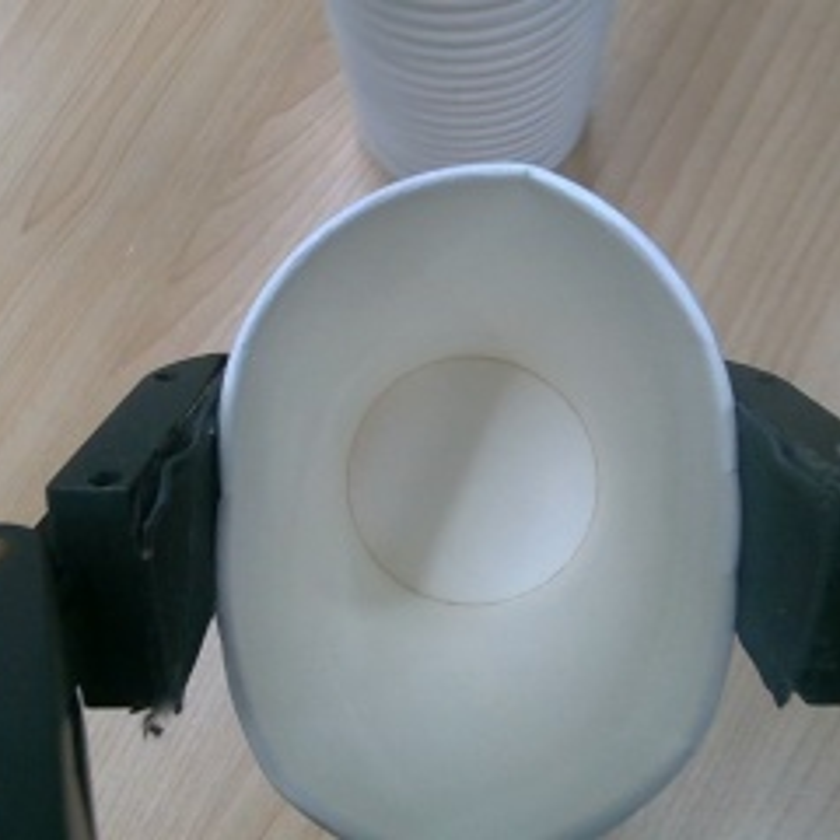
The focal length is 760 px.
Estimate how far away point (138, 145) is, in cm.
24.7
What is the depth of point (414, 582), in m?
0.12
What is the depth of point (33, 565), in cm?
6.7
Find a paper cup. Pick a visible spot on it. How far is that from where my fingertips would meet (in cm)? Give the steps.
Where the fingertips would meet: at (478, 463), depth ≈ 11.2 cm
Paper cup: at (474, 526), depth ≈ 12.2 cm
Ahead = object depth − fingertip depth = 12.2 − 11.2 = 1.0 cm
Right of the fingertips ≈ 0.0 cm
Down from the fingertips ≈ 1.1 cm
Straight-line distance = √(ahead² + right² + down²) = √(1.0² + 0.0² + 1.1²) = 1.5 cm
